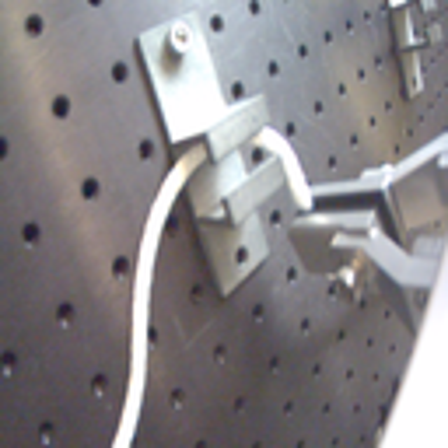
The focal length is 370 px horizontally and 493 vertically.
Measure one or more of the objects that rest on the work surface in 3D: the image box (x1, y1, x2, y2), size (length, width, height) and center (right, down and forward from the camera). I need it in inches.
silver metal bracket: [140, 14, 284, 298]; [3.4, 1.2, 1.1]; [0.0, -0.8, 5.5] in

